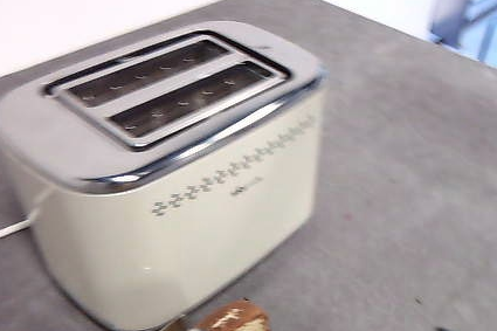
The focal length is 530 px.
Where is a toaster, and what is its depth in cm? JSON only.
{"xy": [161, 157], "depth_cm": 35.1}
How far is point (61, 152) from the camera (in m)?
0.345
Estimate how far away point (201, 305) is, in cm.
48.5
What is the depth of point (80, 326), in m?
0.460
